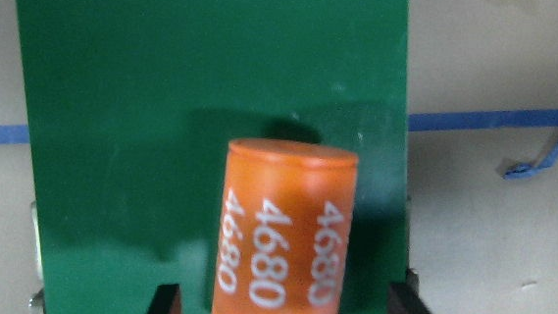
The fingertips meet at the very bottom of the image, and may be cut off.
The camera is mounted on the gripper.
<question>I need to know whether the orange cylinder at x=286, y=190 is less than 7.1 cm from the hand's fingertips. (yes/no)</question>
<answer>yes</answer>
